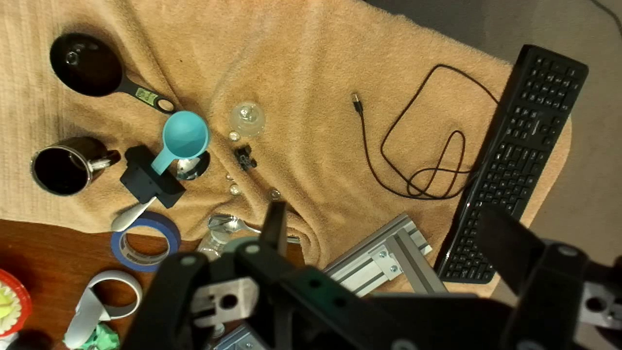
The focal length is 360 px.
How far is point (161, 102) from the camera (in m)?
0.526
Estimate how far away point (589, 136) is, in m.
1.447
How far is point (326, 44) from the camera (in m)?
0.553
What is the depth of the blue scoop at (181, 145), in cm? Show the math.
True span ~ 6.4 cm
Edges: (163, 139), (202, 152)
Span in pixels = sqrt((202 - 163)**2 + (152 - 139)**2) = 41 px
Distance from the camera = focal length * true span / span in pixels = 360 * 6.4 / 41 = 56.2 cm
